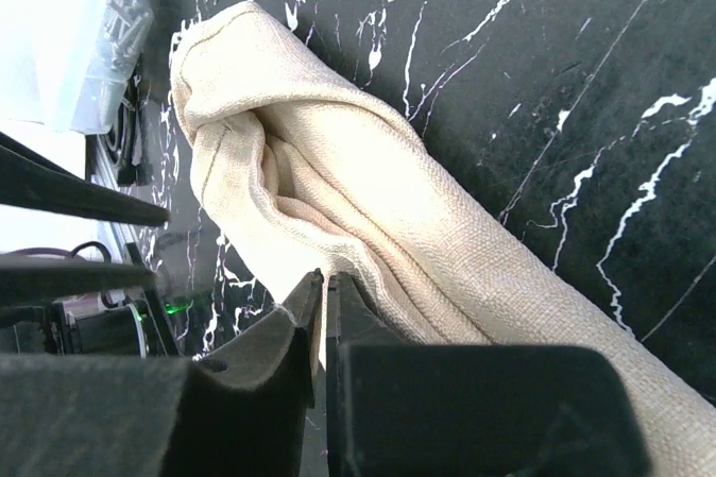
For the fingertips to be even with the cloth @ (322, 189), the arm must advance 2.9 centimetres.
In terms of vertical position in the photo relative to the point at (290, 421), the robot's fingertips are further up.
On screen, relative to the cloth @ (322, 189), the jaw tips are lower.
